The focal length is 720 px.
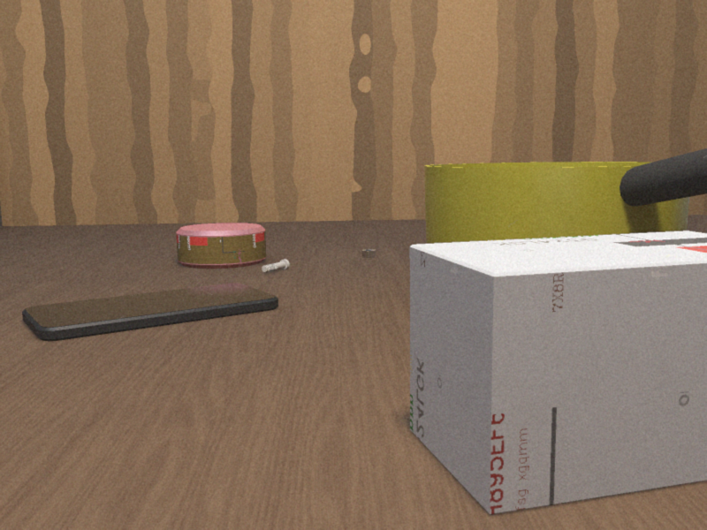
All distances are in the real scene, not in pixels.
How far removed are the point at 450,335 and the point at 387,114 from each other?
2.957ft

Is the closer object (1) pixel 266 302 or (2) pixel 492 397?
(2) pixel 492 397

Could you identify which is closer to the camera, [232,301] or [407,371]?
[407,371]

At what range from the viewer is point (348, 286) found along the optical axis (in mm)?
571

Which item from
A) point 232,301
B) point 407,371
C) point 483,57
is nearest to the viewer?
point 407,371

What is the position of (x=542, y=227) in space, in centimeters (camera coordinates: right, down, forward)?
(10.7, -2.1, 41.0)

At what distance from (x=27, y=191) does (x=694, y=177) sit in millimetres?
998

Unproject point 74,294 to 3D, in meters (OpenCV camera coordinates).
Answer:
(-0.213, 0.023, 0.554)

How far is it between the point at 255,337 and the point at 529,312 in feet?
0.787

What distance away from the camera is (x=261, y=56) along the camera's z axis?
107.8cm

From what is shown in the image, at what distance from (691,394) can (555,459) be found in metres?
0.049

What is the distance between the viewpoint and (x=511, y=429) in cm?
20.8

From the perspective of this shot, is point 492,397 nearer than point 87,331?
Yes

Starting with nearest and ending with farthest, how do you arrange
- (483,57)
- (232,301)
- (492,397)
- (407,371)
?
(492,397) < (407,371) < (232,301) < (483,57)

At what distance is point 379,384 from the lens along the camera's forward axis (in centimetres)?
33.0

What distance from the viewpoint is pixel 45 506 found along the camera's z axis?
22.0 centimetres

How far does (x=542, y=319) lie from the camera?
205mm

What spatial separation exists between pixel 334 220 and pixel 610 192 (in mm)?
738

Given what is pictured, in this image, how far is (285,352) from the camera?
15.15 inches

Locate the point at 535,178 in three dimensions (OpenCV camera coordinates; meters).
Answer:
(0.102, -0.048, 0.406)

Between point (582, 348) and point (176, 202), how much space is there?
0.966m

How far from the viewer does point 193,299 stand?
48.9 centimetres

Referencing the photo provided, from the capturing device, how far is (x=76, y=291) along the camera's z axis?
1.853ft
